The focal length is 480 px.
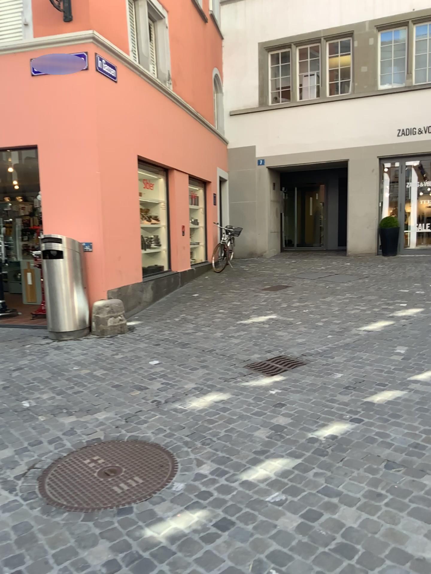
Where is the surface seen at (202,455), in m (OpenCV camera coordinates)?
(-0.08, 0.99, 2.77)

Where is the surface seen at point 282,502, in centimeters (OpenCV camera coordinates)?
(31, 103, 226)

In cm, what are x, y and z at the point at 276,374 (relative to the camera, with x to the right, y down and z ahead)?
(52, 77, 414)

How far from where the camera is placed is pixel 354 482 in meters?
2.40

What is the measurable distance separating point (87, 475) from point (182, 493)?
582 millimetres

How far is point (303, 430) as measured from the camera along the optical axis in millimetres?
3014

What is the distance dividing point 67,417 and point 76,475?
0.86 m

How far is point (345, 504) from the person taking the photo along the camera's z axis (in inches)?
87.2

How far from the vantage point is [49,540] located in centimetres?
210

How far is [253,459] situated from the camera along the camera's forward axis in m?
2.68

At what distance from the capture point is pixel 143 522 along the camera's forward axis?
219 cm

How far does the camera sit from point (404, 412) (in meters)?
3.20

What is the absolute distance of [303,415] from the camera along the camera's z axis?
10.7 feet

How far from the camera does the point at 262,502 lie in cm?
227

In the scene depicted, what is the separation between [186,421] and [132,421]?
0.38 metres
